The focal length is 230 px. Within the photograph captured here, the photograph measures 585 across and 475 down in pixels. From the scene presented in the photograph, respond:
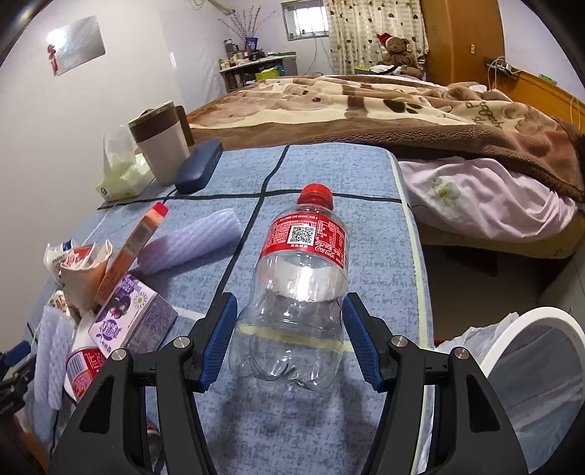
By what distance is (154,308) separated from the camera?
139 millimetres

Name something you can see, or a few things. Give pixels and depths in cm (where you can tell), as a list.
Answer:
- empty plastic bottle (298, 292): 9.8 cm
- lined bin (541, 365)
- blue table (347, 175): 25.2 cm

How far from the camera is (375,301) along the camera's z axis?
0.478 ft

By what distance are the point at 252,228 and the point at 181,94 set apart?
186.1 centimetres

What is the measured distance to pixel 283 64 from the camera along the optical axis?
1.649 metres

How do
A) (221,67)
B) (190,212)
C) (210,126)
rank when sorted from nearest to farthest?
(190,212) < (210,126) < (221,67)

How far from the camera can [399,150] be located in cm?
37.2

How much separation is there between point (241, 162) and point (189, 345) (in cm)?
30.5

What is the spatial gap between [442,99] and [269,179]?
838 millimetres

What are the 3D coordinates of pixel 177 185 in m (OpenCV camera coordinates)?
(-0.159, -0.083, 0.292)

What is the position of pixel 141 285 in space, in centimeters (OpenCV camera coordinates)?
(-11.2, 3.3, 14.6)

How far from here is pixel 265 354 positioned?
86 mm

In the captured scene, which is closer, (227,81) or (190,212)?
(190,212)

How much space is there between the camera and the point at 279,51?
179.3cm

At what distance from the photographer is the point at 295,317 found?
9.3cm

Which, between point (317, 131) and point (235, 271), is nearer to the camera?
point (235, 271)

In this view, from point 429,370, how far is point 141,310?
0.172 m

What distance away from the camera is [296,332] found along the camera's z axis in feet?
0.294
